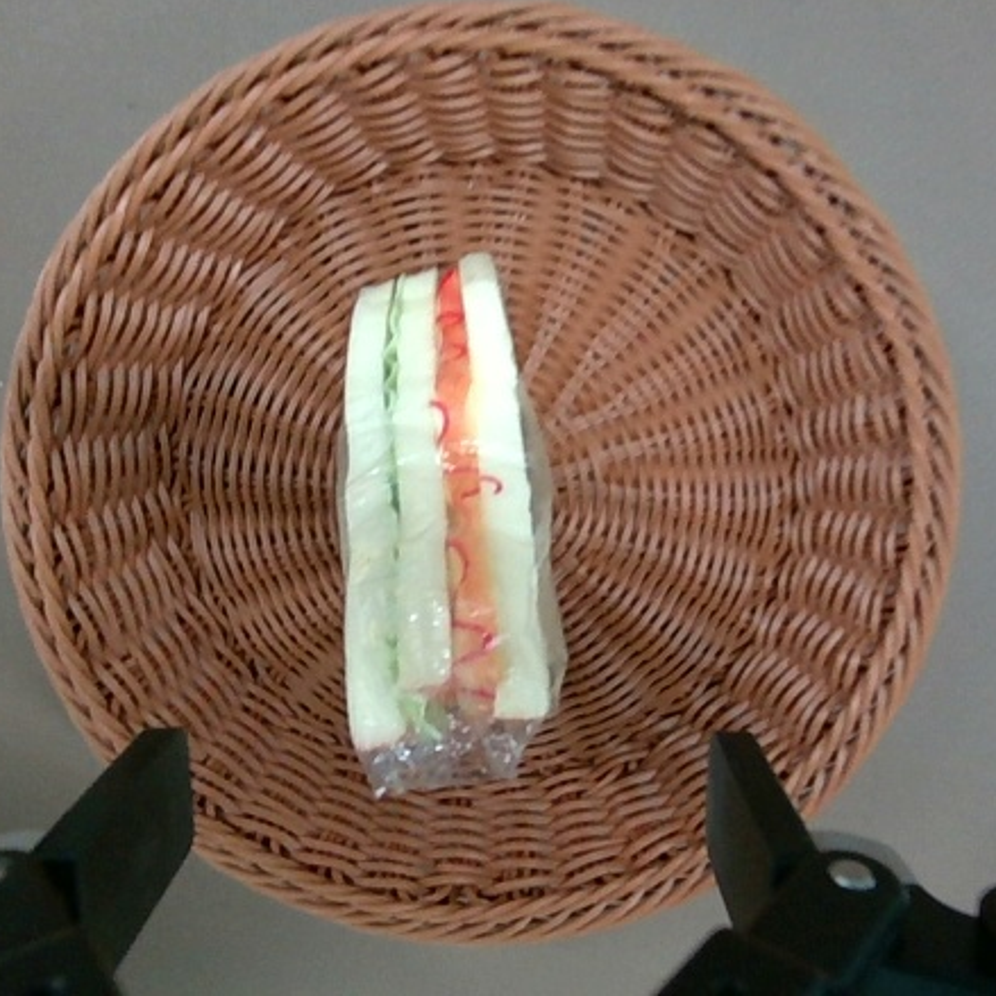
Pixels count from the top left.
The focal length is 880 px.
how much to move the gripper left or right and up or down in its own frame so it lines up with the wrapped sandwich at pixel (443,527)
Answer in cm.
1 cm to the left; 3 cm up

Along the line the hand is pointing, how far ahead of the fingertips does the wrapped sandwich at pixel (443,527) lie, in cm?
6 cm

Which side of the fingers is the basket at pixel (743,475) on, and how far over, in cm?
9 cm to the right

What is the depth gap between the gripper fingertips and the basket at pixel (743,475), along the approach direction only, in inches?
6 in

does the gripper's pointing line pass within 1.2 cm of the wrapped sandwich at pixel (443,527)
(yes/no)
no

